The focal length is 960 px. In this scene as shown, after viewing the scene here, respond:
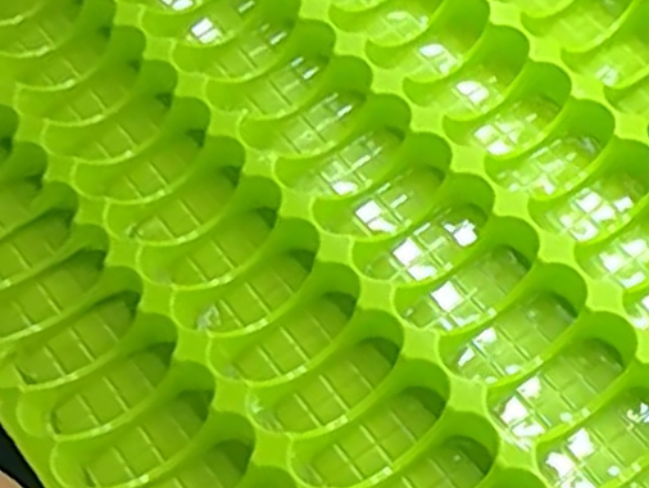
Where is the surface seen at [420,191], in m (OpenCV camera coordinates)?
(0.047, -0.025, 0.471)

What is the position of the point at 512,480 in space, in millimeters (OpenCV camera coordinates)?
(74, 93, 367)

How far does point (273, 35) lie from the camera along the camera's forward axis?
20.70 inches

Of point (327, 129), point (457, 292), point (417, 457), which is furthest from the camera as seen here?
point (327, 129)

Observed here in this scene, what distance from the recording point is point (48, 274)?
0.47 meters

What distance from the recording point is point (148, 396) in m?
0.42

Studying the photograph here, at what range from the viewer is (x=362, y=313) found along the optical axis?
0.42 m

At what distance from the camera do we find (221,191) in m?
0.48

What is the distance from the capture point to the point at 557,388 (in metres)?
0.41

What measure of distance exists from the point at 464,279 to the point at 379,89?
0.339 ft

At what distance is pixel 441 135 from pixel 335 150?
0.197 ft

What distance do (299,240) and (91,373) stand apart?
0.363 feet

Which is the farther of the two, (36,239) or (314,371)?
(36,239)

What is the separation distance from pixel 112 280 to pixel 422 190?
0.500 feet

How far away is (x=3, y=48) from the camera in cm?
55.5

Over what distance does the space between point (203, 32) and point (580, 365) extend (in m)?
0.28

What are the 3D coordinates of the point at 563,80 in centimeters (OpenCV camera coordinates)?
(11.9, -8.1, 47.5)

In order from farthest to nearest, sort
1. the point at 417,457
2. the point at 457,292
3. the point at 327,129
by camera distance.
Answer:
the point at 327,129
the point at 457,292
the point at 417,457

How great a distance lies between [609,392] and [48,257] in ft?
0.89

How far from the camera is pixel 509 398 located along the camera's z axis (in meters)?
0.41

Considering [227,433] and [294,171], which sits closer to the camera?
[227,433]

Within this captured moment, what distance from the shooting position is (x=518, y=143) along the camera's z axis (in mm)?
480
